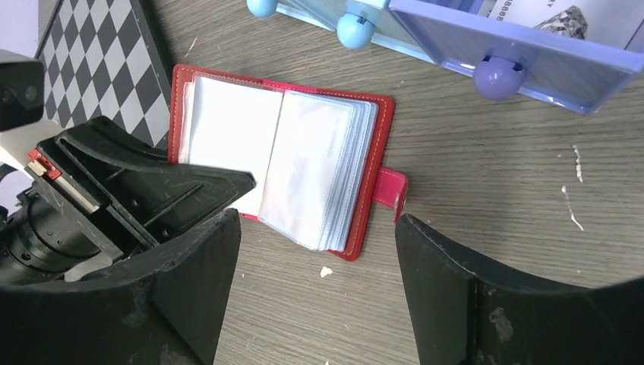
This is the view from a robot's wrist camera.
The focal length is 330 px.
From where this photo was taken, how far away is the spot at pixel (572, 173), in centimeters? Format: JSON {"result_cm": 14.8}
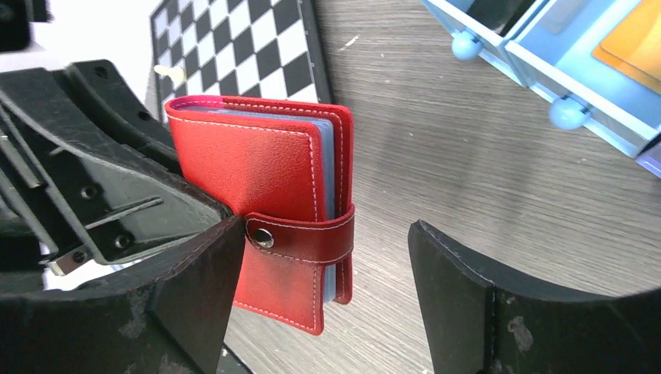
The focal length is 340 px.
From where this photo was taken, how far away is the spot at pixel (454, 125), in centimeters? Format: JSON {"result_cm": 25.7}
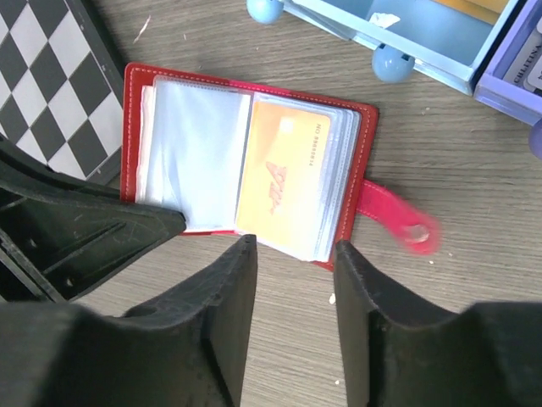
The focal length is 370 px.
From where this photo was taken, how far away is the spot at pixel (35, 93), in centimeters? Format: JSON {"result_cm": 32.5}
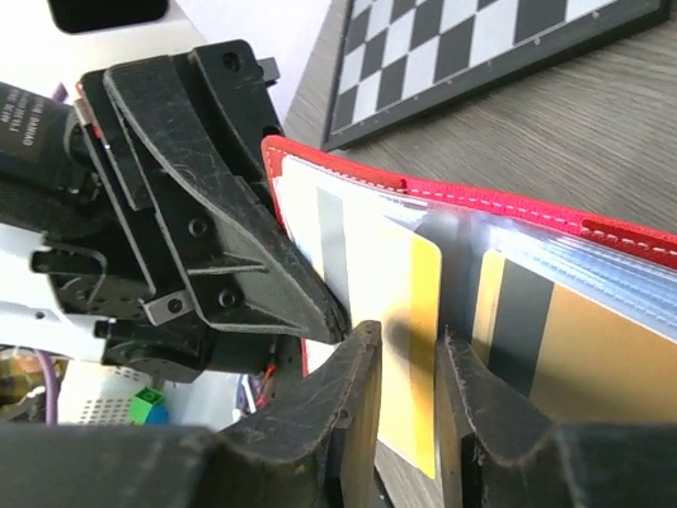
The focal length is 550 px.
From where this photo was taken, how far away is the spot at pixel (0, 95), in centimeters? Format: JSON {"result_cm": 26.5}
